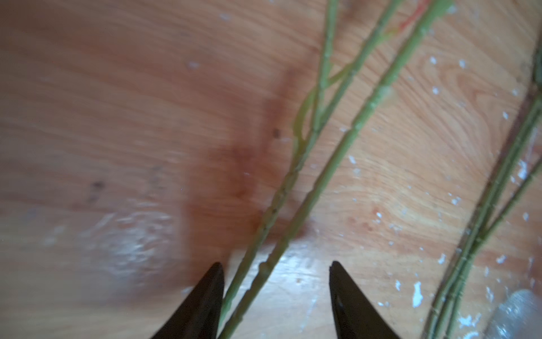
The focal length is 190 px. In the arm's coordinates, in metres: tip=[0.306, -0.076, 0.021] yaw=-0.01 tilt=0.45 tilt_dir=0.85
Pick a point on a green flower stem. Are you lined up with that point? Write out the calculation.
Green flower stem: pixel (264, 269)
Spot straight below the gripper: (267, 258)
Offset right in the image: about -0.002 m
Offset up in the image: about -0.006 m
Image right, in the arm's axes = (cos(yaw), sin(yaw)) = (cos(-0.01), sin(-0.01)) = (1.000, -0.010)
Image up, in the arm's axes = (-sin(yaw), cos(yaw)) = (0.010, 1.000)
Move = offset right * image right + offset up * image up = -0.002 * (1.000, -0.010) + (-0.006) * (0.010, 1.000) = (-0.002, -0.006) m
Goal = tip + move = (0.306, -0.076) + (-0.002, -0.006) = (0.304, -0.082) m
Distance to move = sqrt((-0.002)^2 + (-0.006)^2) = 0.006 m
Lined up (within 0.02 m)? 0.006 < 0.02, so yes
